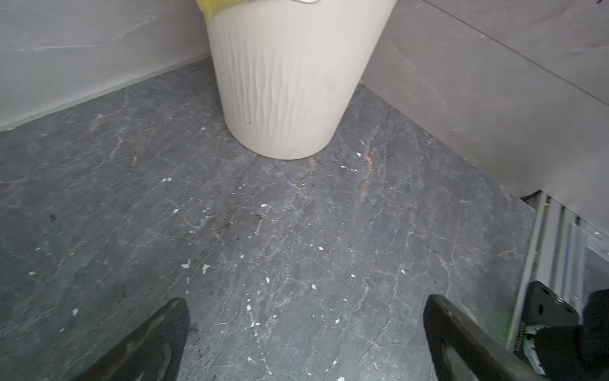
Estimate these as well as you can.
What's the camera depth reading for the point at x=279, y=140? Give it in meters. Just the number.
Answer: 0.375
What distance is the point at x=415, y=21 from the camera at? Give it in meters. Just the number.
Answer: 0.485
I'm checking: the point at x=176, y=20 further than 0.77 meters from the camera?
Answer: no
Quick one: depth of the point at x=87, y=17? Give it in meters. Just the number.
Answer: 0.367
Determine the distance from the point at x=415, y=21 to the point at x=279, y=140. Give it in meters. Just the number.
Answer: 0.390
